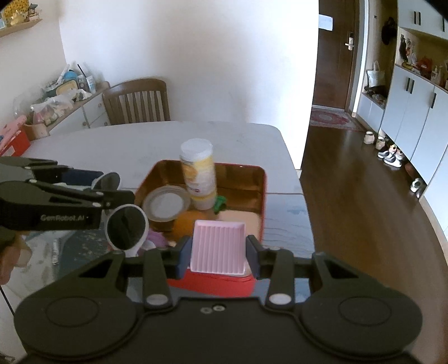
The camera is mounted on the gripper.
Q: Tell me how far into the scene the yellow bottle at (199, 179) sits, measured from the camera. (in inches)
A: 11.3 in
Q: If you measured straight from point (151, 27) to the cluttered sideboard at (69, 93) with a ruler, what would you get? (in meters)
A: 0.594 m
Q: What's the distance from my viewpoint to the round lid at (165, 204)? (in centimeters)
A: 31.8 cm
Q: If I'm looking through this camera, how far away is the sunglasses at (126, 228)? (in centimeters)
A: 16.4 cm
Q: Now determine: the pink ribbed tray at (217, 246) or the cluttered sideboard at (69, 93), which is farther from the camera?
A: the cluttered sideboard
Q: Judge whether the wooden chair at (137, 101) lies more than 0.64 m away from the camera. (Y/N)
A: Y
